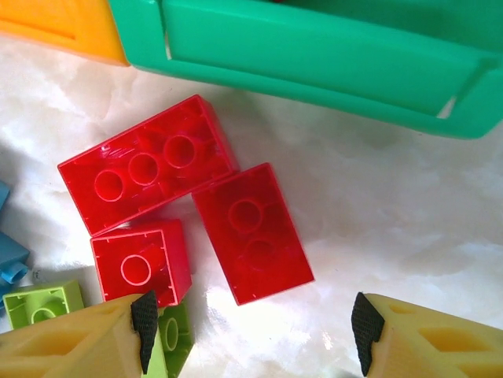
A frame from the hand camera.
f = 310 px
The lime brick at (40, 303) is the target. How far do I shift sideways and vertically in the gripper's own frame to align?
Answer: 10.1 centimetres left; 3.9 centimetres down
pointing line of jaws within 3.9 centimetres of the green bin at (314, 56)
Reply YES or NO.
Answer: NO
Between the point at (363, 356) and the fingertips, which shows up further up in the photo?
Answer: the fingertips
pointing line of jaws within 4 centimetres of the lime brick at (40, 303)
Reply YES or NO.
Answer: NO
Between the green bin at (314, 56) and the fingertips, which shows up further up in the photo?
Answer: the green bin at (314, 56)
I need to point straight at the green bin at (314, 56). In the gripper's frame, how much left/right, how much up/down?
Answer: 1.8 centimetres right; 6.9 centimetres up
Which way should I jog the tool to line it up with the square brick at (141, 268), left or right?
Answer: left
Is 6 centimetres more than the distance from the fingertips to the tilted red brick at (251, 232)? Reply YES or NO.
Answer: YES
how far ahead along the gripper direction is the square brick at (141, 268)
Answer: about 3.2 centimetres
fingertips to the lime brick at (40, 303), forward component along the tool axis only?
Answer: about 4.0 centimetres
